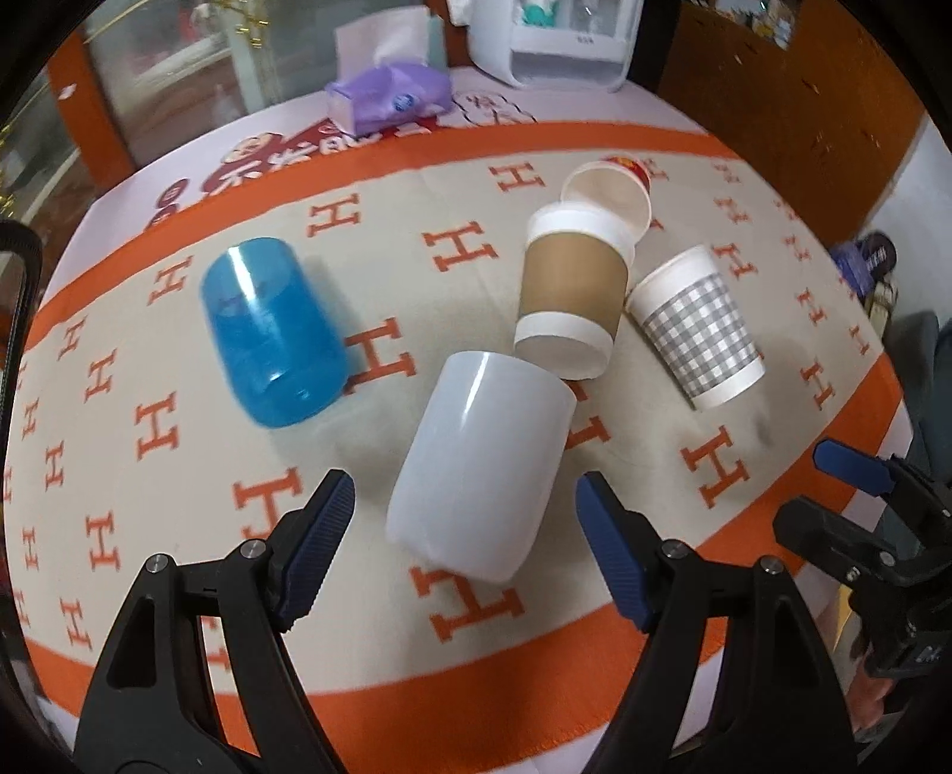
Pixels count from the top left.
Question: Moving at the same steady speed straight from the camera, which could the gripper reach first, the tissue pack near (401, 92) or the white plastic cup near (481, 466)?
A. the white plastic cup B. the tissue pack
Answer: A

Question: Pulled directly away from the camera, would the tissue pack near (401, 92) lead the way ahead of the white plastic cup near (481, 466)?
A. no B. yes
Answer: B

